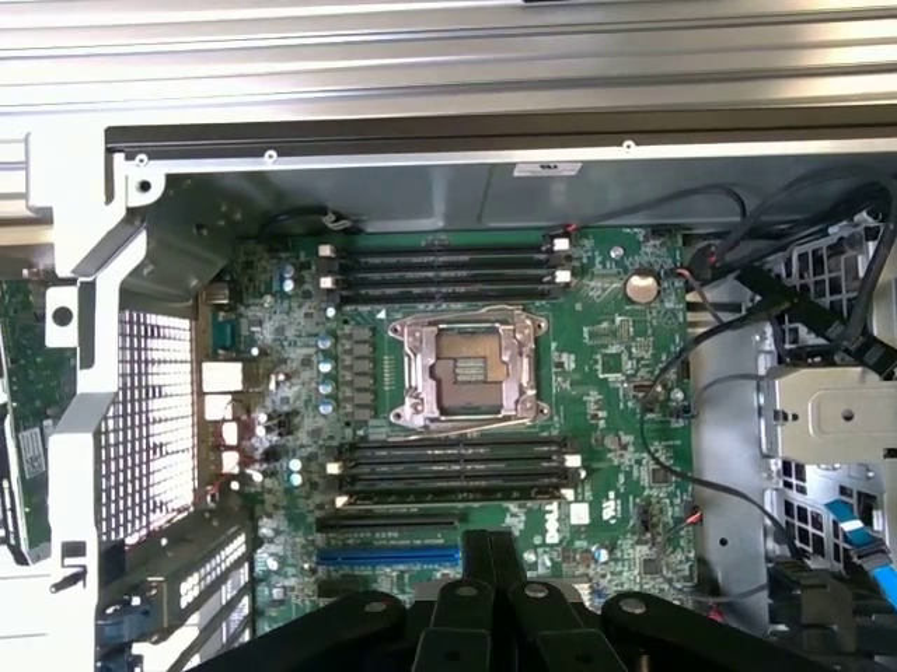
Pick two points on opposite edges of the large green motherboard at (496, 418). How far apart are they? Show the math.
Real size ≈ 24.6 cm
Edge pixels: (253, 436), (637, 409)
Apparent size = √((637 - 253)² + (436 - 409)²) = 385 px
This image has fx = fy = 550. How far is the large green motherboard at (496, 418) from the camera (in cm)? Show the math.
Distance from the camera = focal length · real size / apparent size = 550 · 24.6 / 385 = 35.1 cm
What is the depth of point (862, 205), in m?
0.284
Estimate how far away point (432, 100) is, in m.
0.386
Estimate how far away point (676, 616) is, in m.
0.096
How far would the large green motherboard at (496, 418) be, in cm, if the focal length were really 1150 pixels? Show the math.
Distance from the camera = focal length · real size / apparent size = 1150 · 24.6 / 385 = 73.5 cm
